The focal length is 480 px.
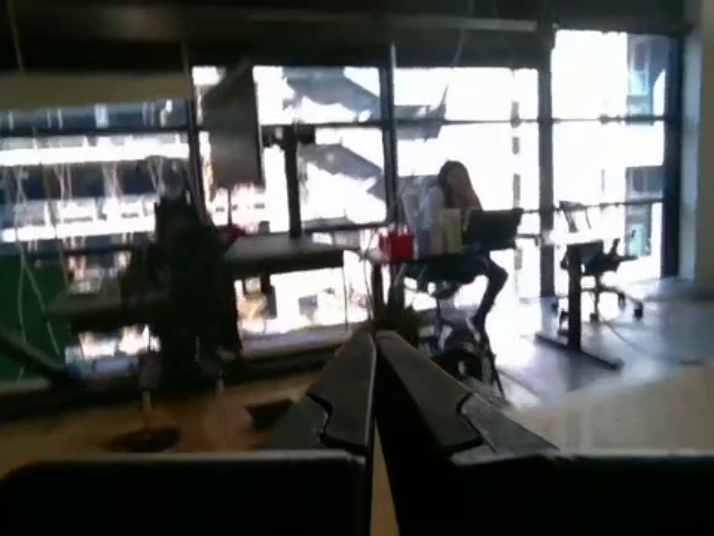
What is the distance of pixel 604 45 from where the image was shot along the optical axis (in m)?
4.373

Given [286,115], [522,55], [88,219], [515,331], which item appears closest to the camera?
[88,219]

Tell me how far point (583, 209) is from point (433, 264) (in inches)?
89.64

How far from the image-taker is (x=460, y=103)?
12.927ft

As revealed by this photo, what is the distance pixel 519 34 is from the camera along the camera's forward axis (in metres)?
4.051

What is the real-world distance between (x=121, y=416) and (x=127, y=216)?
290.6cm

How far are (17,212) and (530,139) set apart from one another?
3958mm

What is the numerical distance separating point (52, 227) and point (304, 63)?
6.862ft

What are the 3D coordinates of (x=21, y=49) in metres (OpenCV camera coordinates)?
(-2.098, -1.364, 2.865)

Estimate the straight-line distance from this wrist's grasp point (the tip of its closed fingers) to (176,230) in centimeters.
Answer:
55.4

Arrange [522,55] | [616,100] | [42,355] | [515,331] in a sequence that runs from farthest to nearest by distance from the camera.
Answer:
1. [616,100]
2. [522,55]
3. [515,331]
4. [42,355]

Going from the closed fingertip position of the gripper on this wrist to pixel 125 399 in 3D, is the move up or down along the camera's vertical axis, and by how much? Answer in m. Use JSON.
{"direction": "down", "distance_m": 0.180}

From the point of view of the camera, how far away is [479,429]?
63 mm

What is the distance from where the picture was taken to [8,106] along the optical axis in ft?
9.406

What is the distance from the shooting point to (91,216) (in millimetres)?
3148

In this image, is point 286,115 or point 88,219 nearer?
point 88,219

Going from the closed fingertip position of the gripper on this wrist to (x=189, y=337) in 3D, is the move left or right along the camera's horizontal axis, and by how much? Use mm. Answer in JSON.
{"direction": "left", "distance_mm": 267}

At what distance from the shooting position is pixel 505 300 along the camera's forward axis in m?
4.001

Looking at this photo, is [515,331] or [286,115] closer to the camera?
[286,115]

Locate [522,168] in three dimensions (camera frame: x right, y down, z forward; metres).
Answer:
(1.413, -0.846, 4.184)

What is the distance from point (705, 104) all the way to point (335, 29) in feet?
11.484

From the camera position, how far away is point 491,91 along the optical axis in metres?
4.024

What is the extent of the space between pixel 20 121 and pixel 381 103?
2.506m

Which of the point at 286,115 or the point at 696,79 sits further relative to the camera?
the point at 696,79

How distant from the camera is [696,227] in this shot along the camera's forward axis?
15.337 ft

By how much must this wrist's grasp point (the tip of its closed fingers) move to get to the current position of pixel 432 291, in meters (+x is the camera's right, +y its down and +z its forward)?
(0.446, 0.121, 2.828)

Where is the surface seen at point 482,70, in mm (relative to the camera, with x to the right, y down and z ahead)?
(1022, -1610, 3974)
